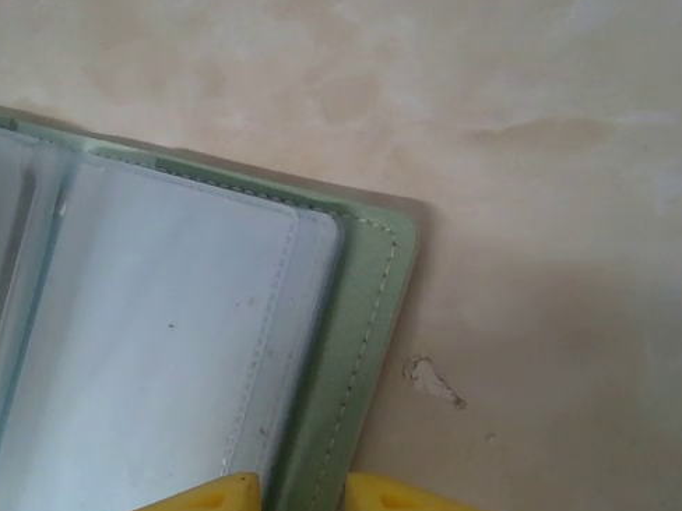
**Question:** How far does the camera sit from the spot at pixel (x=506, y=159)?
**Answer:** 10.0 cm

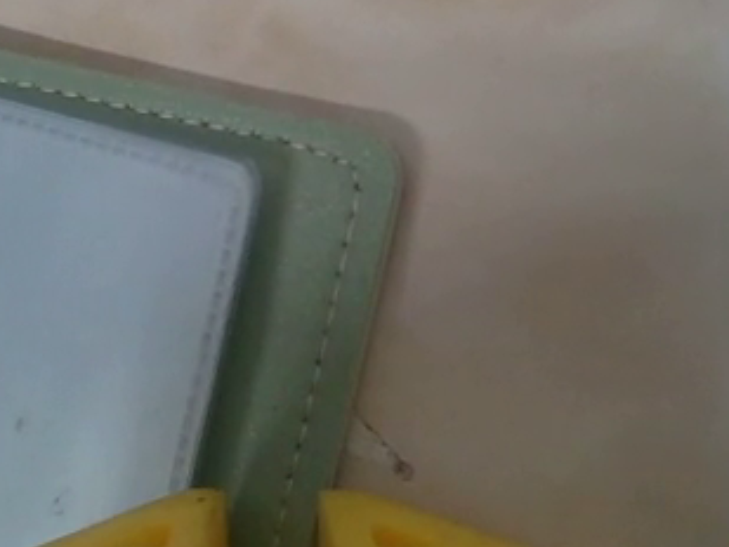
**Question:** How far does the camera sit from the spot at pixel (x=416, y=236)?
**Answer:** 9.2 cm

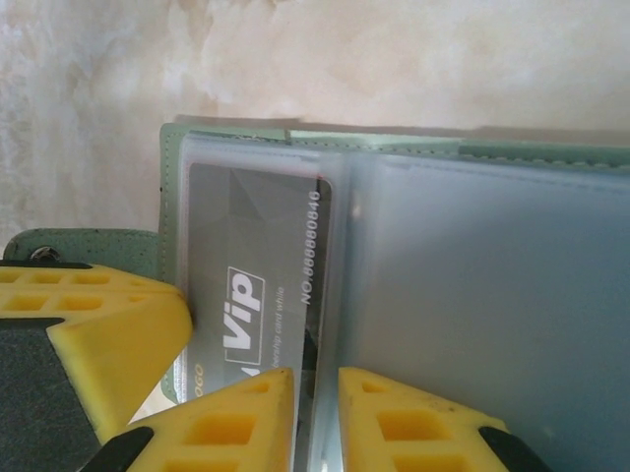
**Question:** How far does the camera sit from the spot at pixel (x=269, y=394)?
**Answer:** 7.5 cm

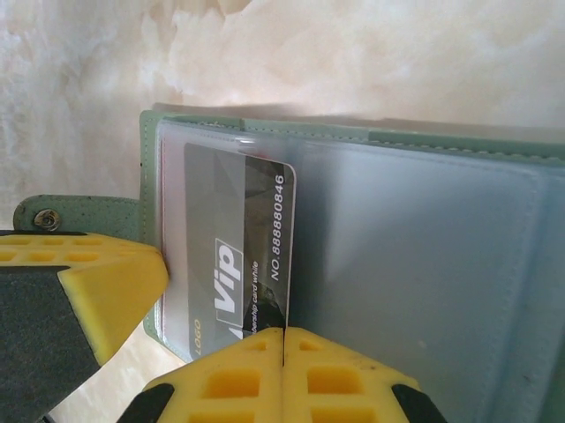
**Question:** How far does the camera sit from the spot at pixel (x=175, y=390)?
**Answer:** 6.1 cm

